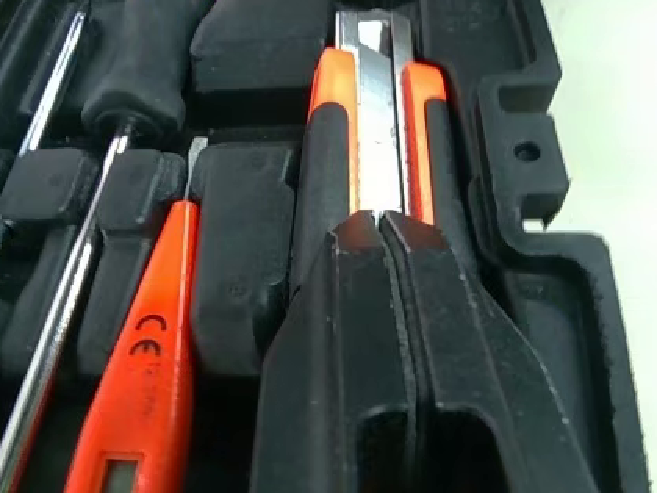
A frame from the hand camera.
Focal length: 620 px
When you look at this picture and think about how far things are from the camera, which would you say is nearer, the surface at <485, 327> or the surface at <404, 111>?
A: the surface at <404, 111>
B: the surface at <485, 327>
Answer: B
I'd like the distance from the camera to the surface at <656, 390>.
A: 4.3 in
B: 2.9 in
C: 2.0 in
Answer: A
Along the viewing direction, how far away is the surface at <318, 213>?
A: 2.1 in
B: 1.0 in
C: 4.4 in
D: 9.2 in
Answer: C
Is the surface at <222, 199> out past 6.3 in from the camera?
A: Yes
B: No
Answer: B
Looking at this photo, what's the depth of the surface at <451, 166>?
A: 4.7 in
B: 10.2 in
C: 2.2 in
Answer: A
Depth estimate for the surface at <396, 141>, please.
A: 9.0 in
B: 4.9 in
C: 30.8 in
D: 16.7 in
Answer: B
